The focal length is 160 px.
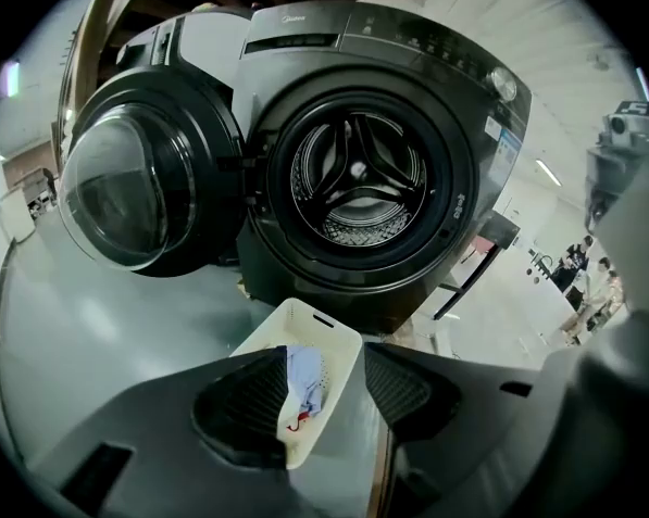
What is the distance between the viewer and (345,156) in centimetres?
63.4

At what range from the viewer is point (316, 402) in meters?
0.350

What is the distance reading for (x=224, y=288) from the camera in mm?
628

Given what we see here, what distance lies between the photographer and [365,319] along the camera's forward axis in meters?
0.537

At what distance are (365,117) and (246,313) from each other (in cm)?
89.3

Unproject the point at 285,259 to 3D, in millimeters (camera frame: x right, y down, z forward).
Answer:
(-109, 0, 448)

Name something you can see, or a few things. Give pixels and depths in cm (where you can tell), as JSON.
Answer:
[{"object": "round door", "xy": [129, 192]}, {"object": "basket", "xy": [338, 344], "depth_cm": 47.5}, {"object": "open drum", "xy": [359, 184], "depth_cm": 68.8}]

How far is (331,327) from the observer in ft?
1.525

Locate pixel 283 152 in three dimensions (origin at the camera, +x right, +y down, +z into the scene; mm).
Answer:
(-82, -214, 290)

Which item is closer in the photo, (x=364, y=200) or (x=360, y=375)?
(x=360, y=375)

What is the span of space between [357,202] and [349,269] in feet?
1.435

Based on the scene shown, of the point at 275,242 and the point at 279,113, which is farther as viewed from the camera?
the point at 275,242

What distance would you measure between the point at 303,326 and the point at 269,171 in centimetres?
45.0

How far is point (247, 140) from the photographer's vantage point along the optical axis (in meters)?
0.269

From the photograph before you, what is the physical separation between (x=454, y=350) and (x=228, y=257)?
4.924ft

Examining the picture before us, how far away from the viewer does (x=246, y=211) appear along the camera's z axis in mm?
347

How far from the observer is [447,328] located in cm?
102.0
